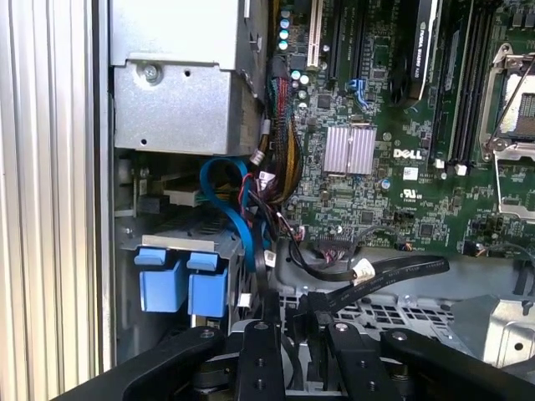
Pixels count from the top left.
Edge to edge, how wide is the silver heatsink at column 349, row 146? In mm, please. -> Approximately 43 mm.
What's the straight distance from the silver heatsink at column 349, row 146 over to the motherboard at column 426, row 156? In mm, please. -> Approximately 73 mm.
